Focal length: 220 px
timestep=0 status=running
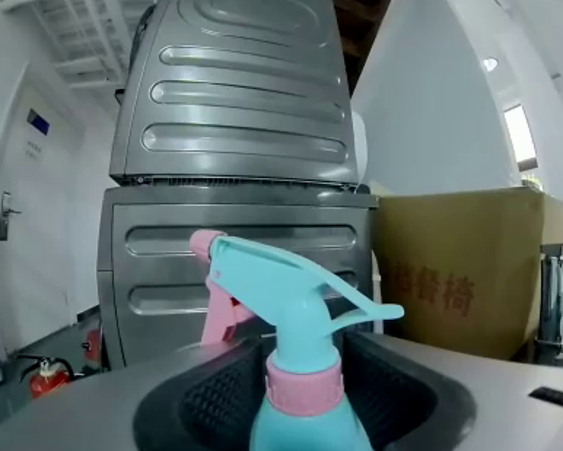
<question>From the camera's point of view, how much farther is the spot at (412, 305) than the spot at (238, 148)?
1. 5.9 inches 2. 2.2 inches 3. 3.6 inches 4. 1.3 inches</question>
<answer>1</answer>
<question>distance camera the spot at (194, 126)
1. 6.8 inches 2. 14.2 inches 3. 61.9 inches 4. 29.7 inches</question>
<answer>2</answer>
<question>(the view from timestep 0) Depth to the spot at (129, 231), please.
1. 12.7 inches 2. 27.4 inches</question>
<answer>1</answer>
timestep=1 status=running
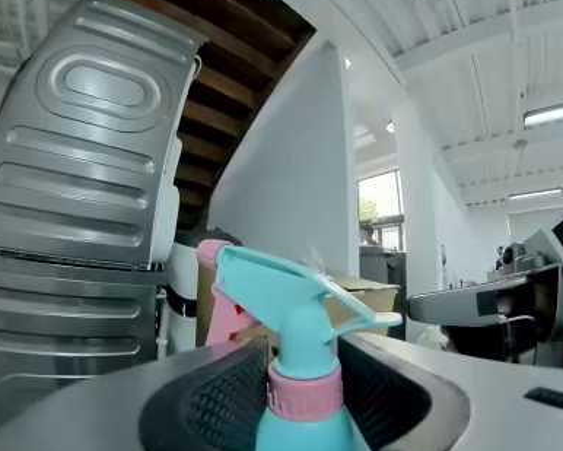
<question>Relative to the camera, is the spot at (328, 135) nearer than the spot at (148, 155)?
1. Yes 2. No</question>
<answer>2</answer>
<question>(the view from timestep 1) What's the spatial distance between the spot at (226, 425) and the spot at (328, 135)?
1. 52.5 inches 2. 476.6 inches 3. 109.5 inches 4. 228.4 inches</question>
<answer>1</answer>
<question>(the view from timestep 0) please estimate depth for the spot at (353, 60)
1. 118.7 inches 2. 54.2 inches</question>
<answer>2</answer>
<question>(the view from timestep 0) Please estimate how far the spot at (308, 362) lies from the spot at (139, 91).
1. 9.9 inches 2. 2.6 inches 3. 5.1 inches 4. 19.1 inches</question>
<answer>4</answer>
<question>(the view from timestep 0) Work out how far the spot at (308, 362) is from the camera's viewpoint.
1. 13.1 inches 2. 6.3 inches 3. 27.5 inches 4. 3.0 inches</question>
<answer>4</answer>
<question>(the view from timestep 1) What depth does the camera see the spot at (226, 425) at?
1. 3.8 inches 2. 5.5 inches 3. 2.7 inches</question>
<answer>3</answer>
